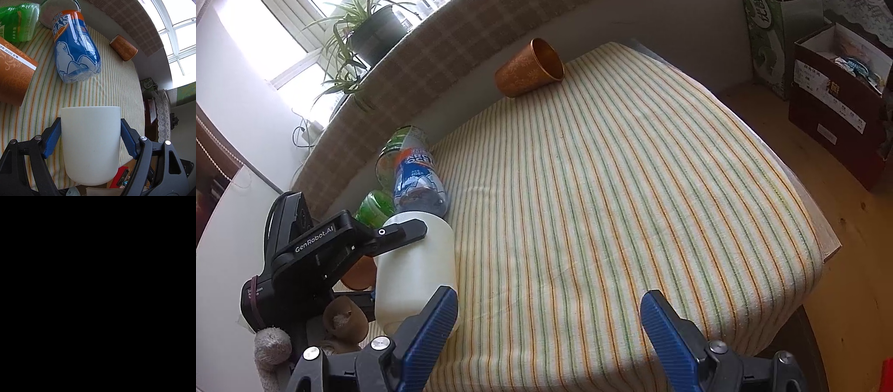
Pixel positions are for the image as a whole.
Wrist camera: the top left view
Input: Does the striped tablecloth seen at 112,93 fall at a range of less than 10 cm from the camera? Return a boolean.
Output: false
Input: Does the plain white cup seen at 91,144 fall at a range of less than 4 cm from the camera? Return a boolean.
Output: false
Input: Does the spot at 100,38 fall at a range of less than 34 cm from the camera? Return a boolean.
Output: true
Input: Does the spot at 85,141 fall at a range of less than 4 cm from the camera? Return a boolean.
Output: false
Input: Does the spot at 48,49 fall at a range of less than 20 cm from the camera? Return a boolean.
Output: true
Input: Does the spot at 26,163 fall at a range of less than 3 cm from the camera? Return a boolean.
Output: false
